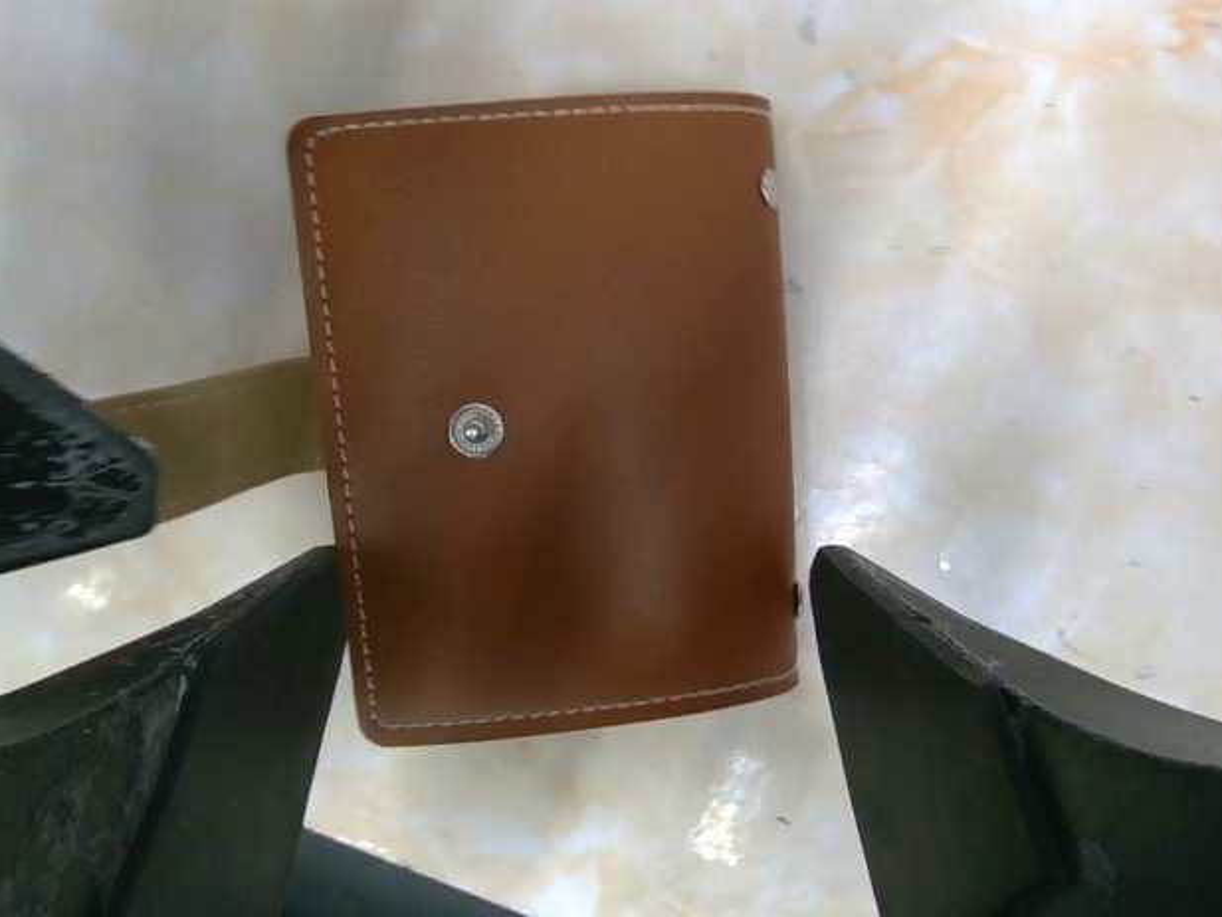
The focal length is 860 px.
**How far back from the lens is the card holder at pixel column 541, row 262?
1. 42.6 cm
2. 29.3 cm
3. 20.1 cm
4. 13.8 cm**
4

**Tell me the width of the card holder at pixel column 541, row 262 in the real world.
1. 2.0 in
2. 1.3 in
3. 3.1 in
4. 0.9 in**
3

